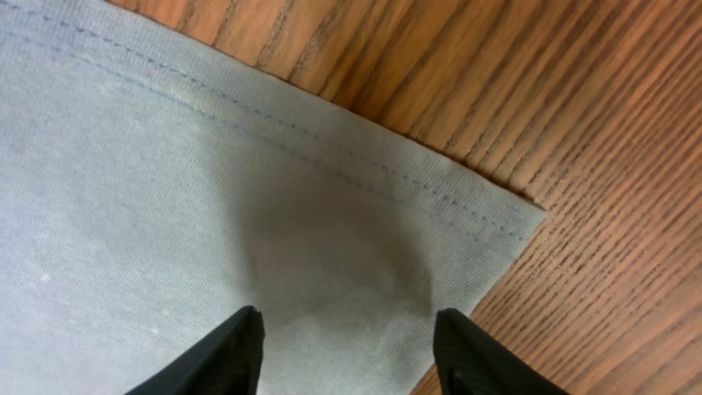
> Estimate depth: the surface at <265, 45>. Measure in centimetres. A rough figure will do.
Roughly 8cm
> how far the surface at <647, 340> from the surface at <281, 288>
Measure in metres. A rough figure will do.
Roughly 0.11m
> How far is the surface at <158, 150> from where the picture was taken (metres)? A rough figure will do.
Roughly 0.09m
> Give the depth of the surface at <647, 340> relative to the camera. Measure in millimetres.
Roughly 108mm
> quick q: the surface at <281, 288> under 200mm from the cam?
Yes
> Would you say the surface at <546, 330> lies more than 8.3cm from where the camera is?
Yes
